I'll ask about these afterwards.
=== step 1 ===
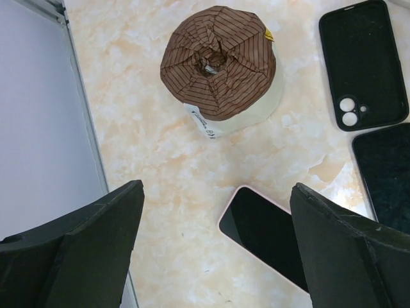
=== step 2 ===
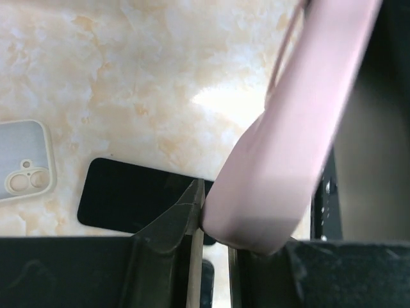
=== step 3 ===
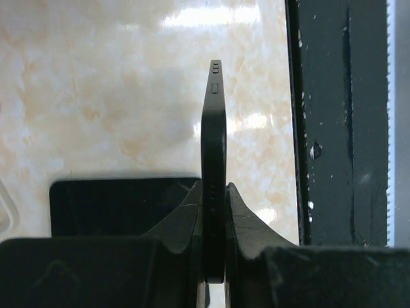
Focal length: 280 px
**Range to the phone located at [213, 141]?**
8.7 centimetres

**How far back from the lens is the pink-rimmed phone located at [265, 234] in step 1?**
35.0 centimetres

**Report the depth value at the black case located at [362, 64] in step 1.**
32.4 centimetres

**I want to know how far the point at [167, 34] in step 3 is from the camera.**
26.6 centimetres

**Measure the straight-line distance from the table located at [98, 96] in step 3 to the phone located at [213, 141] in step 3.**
20.5 centimetres

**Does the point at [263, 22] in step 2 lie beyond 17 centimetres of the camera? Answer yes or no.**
yes

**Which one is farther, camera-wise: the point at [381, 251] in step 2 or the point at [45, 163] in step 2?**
the point at [45, 163] in step 2

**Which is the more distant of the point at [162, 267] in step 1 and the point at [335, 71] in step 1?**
the point at [162, 267] in step 1

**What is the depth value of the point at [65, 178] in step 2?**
28.4 centimetres

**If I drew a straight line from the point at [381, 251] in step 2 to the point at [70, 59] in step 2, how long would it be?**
33.0 centimetres

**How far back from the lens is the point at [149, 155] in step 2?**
30.2 centimetres

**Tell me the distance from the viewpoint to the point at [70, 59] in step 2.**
29.7 centimetres

